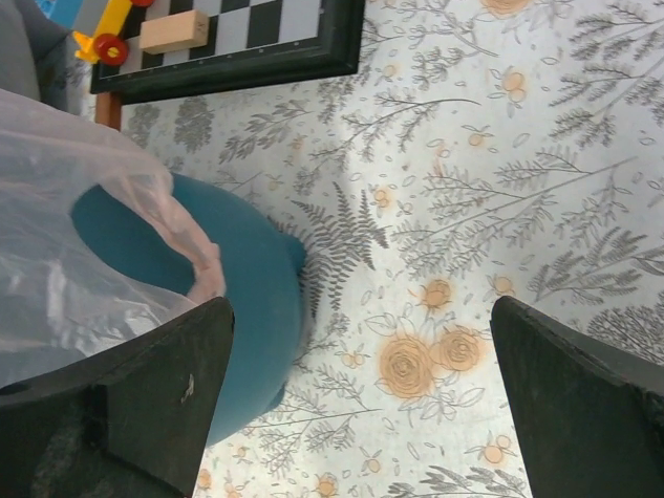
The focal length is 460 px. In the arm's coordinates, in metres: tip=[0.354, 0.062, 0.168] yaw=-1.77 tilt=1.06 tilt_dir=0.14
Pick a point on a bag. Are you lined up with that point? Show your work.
Bag: pixel (24, 304)
Going straight down, the gripper lands at: (497, 300)
Offset right in the picture ≈ -0.103 m
Offset up in the picture ≈ 0.001 m
Picture right, in the arm's axes = (cos(yaw), sin(yaw)) = (cos(-1.77), sin(-1.77)) = (-0.198, -0.980)
Picture up, in the arm's axes = (-sin(yaw), cos(yaw)) = (0.980, -0.198)
Move = offset right * picture right + offset up * picture up = -0.103 * (-0.198, -0.980) + 0.001 * (0.980, -0.198) = (0.021, 0.101) m
Goal = tip + move = (0.354, 0.062) + (0.021, 0.101) = (0.375, 0.163) m
Length of the move = sqrt(0.021^2 + 0.101^2) = 0.103 m
Lined up (within 0.02 m)? 0.103 >= 0.02, so no
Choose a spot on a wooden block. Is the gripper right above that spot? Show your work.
Wooden block: pixel (175, 31)
Going straight down, the gripper lands at: (497, 300)
Offset right in the picture ≈ -0.253 m
Offset up in the picture ≈ 0.231 m
Picture right, in the arm's axes = (cos(yaw), sin(yaw)) = (cos(-1.77), sin(-1.77)) = (-0.198, -0.980)
Picture up, in the arm's axes = (-sin(yaw), cos(yaw)) = (0.980, -0.198)
Move = offset right * picture right + offset up * picture up = -0.253 * (-0.198, -0.980) + 0.231 * (0.980, -0.198) = (0.276, 0.202) m
Goal = tip + move = (0.354, 0.062) + (0.276, 0.202) = (0.630, 0.264) m
Length of the move = sqrt(0.276^2 + 0.202^2) = 0.342 m
Lined up (within 0.02 m)? 0.342 >= 0.02, so no
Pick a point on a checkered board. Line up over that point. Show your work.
Checkered board: pixel (269, 30)
Going straight down, the gripper lands at: (497, 300)
Offset right in the picture ≈ -0.158 m
Offset up in the picture ≈ 0.209 m
Picture right, in the arm's axes = (cos(yaw), sin(yaw)) = (cos(-1.77), sin(-1.77)) = (-0.198, -0.980)
Picture up, in the arm's axes = (-sin(yaw), cos(yaw)) = (0.980, -0.198)
Move = offset right * picture right + offset up * picture up = -0.158 * (-0.198, -0.980) + 0.209 * (0.980, -0.198) = (0.236, 0.113) m
Goal = tip + move = (0.354, 0.062) + (0.236, 0.113) = (0.590, 0.175) m
Length of the move = sqrt(0.236^2 + 0.113^2) = 0.262 m
Lined up before moving (within 0.02 m)? 0.262 >= 0.02, so no
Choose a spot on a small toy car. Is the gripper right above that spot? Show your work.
Small toy car: pixel (102, 46)
Going straight down, the gripper lands at: (497, 300)
Offset right in the picture ≈ -0.352 m
Offset up in the picture ≈ 0.243 m
Picture right, in the arm's axes = (cos(yaw), sin(yaw)) = (cos(-1.77), sin(-1.77)) = (-0.198, -0.980)
Picture up, in the arm's axes = (-sin(yaw), cos(yaw)) = (0.980, -0.198)
Move = offset right * picture right + offset up * picture up = -0.352 * (-0.198, -0.980) + 0.243 * (0.980, -0.198) = (0.308, 0.297) m
Goal = tip + move = (0.354, 0.062) + (0.308, 0.297) = (0.662, 0.359) m
Length of the move = sqrt(0.308^2 + 0.297^2) = 0.428 m
Lined up (within 0.02 m)? 0.428 >= 0.02, so no
